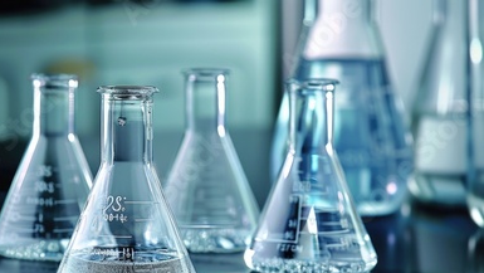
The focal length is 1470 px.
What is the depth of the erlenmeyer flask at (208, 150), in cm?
105.8
